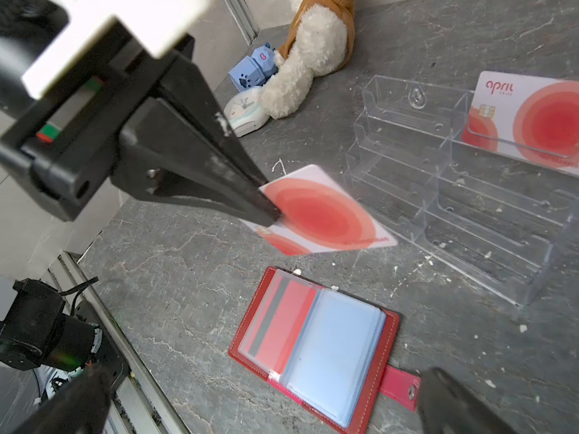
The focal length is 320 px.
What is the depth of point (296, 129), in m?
0.529
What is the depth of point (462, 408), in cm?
7.4
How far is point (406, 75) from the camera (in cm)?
46.7
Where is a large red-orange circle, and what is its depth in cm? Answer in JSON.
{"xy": [321, 214], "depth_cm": 14.9}
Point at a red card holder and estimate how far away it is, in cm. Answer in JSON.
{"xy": [356, 430], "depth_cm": 25.7}
